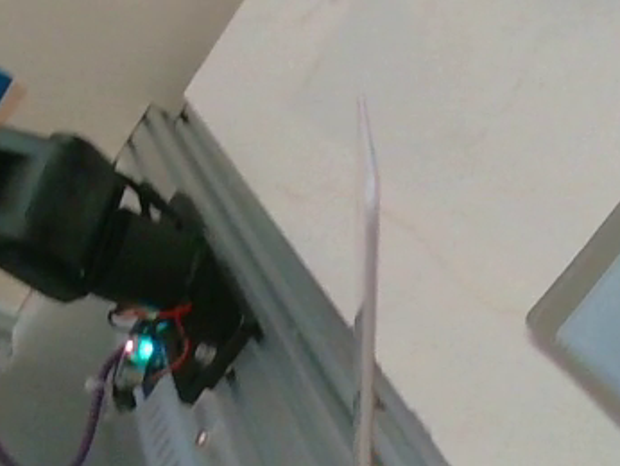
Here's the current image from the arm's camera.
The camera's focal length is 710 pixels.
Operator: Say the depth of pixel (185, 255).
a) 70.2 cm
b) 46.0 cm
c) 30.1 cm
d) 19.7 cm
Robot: b
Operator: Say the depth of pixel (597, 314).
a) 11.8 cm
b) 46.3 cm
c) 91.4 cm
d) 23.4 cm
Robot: d
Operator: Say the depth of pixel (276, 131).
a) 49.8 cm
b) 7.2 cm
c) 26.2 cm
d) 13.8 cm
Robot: a
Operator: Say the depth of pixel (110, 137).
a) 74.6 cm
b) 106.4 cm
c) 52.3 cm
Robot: a
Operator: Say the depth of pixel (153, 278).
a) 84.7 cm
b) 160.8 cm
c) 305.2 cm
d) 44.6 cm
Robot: d
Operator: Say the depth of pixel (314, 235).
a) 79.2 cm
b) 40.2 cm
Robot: b
